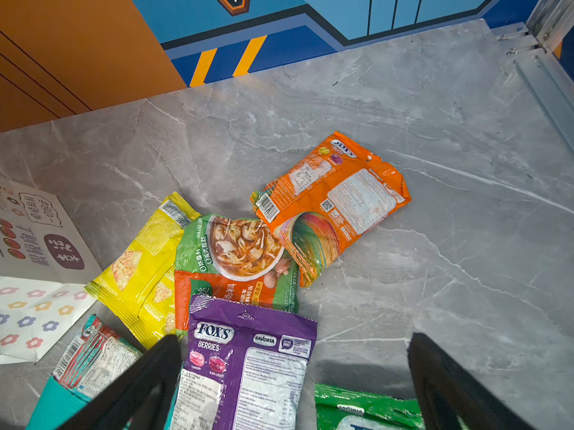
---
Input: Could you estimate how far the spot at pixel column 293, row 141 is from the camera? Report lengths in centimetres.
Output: 35.1
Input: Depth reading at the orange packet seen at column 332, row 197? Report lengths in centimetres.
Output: 26.9
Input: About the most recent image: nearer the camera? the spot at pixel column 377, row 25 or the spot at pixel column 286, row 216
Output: spot at pixel column 286, row 216
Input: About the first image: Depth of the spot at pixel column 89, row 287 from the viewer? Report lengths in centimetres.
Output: 29.3
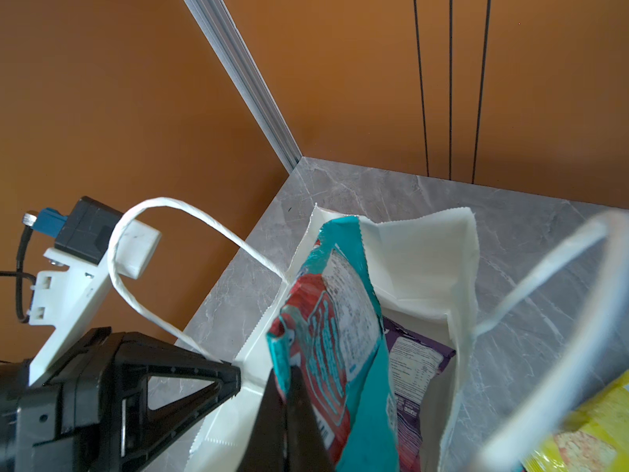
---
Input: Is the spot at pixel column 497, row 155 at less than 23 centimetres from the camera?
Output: No.
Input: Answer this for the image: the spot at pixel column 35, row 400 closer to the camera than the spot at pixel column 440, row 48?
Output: Yes.
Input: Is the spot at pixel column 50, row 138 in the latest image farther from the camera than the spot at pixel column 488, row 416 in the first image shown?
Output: Yes.
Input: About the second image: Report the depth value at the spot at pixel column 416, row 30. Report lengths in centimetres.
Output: 34.1
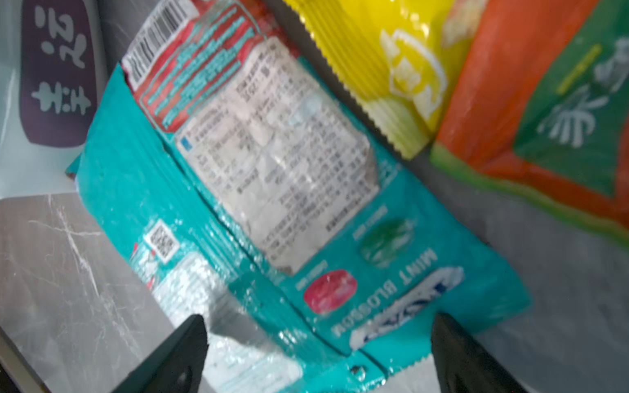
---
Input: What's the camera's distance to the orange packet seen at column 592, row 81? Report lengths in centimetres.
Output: 5.8
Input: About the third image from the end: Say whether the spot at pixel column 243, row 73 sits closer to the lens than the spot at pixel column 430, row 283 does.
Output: No.
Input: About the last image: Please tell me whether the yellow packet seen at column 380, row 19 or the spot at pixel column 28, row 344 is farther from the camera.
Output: spot at pixel column 28, row 344
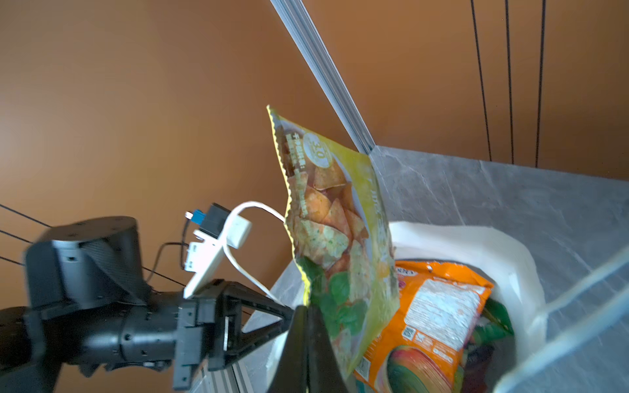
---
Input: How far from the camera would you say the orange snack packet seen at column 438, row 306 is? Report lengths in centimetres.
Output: 23.9
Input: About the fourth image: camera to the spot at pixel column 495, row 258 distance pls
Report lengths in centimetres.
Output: 18.6
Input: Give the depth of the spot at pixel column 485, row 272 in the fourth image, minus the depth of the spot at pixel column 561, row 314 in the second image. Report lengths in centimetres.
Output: -14.0
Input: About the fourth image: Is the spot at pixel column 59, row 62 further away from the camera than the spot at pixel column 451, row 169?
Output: No.
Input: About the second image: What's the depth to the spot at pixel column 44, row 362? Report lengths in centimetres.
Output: 11.9
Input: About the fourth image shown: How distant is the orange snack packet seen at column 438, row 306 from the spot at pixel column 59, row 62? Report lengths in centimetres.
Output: 63.3
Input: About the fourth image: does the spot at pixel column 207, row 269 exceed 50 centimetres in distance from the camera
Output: No.
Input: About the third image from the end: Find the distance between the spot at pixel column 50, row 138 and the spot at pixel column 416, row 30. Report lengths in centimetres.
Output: 51.9
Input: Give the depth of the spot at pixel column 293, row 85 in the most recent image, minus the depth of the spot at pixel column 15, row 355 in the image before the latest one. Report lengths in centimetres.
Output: 26.5
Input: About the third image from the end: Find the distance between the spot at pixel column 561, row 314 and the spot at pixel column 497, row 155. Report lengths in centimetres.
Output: 21.5
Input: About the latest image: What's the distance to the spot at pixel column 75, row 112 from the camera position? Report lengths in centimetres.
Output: 37.8
